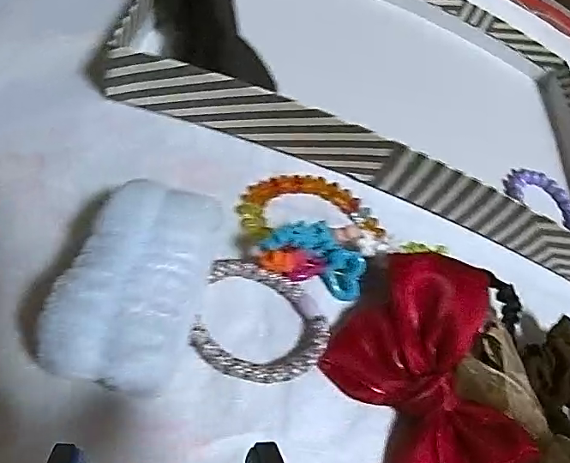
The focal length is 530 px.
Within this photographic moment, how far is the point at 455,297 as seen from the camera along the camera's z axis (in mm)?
220

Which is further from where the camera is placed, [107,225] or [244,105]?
[244,105]

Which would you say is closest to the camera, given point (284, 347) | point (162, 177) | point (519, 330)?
point (284, 347)

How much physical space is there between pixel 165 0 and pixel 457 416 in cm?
26.1

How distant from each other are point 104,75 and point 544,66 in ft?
1.228

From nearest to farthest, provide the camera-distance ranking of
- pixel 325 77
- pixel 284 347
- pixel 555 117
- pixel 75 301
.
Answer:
pixel 75 301 → pixel 284 347 → pixel 325 77 → pixel 555 117

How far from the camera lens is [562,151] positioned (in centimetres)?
38.6

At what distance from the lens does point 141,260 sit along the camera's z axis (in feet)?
0.579

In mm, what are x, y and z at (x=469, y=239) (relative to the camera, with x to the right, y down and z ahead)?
(106, 1, 289)

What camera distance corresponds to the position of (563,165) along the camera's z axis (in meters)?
0.376

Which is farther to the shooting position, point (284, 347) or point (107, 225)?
point (284, 347)

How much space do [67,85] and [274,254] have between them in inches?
5.82

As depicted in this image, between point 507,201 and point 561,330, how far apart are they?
7.2 cm

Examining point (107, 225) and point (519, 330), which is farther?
point (519, 330)

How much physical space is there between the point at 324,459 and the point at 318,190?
12.9cm

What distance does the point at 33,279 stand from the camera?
0.195 meters

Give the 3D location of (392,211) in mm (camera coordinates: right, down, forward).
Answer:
(57, -12, 278)

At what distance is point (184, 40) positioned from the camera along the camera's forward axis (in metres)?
0.270

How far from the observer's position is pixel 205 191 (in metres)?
0.246

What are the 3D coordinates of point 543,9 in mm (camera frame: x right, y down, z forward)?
(354, -302, 597)

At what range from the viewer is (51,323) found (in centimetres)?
15.7

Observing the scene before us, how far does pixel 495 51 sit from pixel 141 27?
31.0 cm

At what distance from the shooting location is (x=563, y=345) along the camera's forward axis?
0.242 m
